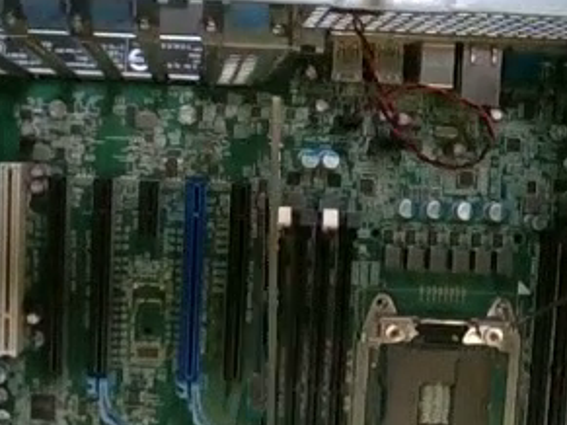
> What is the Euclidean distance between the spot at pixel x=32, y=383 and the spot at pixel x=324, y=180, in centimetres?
16.4 cm
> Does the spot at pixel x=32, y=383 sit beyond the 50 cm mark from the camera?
No
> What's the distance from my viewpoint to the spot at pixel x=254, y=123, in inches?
13.8 in
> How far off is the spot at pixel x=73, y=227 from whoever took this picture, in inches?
13.4 in
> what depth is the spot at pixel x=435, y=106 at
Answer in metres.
0.357 m
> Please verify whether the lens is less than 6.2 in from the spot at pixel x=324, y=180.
No
